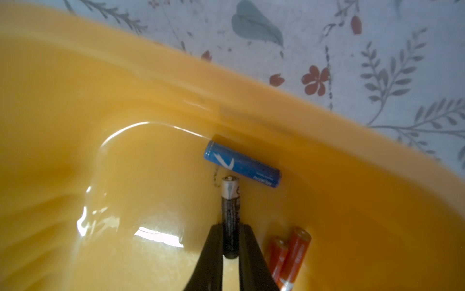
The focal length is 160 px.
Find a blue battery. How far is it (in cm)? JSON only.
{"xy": [243, 164], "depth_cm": 8.7}
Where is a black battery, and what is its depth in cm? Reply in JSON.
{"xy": [230, 206], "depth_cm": 8.7}
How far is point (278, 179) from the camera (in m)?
0.09
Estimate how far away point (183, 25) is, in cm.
9.3
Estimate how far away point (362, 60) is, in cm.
9.7
